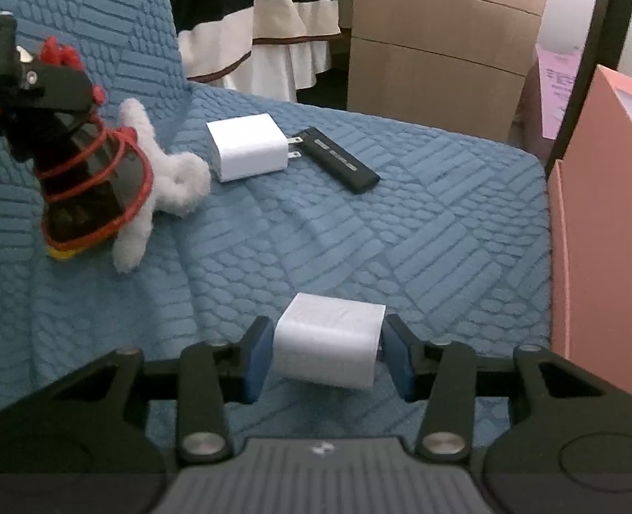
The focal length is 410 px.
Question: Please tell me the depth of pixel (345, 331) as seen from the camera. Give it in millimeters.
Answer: 136 mm

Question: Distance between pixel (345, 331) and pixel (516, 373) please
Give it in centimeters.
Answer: 6.5 cm

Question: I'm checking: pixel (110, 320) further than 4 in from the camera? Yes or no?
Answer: yes

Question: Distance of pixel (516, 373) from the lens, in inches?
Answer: 3.2 in

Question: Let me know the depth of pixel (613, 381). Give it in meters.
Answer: 0.122 m

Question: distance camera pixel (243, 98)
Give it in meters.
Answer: 0.396 m

